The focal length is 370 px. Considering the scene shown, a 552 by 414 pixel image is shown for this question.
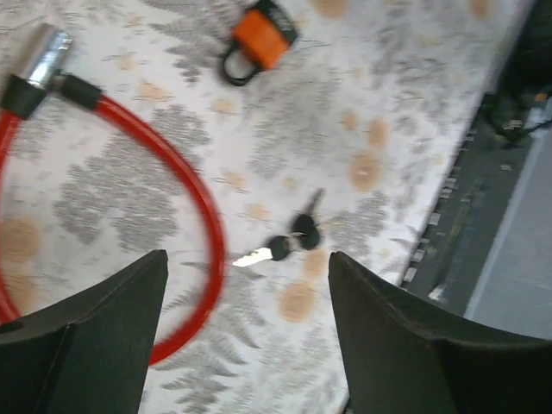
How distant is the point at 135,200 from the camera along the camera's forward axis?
0.28 meters

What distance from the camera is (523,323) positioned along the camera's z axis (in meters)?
0.55

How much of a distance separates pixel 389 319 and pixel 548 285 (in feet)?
2.05

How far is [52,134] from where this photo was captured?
0.815ft

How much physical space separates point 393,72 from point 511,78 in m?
0.19

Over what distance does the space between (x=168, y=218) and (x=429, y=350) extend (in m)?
0.25

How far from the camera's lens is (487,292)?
1.636 ft

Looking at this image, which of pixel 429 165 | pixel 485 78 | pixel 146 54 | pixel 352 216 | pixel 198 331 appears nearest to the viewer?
pixel 146 54

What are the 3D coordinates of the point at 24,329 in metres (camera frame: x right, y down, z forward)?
(-0.049, 0.024, 0.069)

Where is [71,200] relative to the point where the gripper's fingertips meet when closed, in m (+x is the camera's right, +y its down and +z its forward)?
(-0.136, -0.025, 0.108)

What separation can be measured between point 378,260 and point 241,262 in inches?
6.31

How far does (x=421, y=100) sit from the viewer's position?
41.9 centimetres

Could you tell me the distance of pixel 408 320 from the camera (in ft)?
0.27

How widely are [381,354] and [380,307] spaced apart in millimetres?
11

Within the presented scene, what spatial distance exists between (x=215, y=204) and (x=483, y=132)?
0.36 meters

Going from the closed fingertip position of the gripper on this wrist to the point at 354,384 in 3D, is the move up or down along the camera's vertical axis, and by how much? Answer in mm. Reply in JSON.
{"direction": "down", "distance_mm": 34}

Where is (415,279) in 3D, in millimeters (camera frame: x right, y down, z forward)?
(158, 82, 432)

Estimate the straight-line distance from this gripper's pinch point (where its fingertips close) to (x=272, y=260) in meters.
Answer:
0.19

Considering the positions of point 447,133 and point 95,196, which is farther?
point 447,133

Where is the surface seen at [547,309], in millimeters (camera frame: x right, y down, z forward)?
(406, 154, 575)

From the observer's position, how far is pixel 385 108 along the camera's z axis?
1.293 feet

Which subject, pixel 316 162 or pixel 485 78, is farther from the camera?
pixel 485 78

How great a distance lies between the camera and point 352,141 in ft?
1.23

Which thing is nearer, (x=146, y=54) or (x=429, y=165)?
(x=146, y=54)

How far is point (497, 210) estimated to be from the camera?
19.50 inches

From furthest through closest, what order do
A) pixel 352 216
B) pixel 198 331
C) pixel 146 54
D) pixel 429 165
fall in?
pixel 429 165, pixel 352 216, pixel 198 331, pixel 146 54

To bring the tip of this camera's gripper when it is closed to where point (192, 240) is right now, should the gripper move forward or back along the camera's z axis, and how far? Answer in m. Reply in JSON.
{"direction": "forward", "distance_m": 0.154}
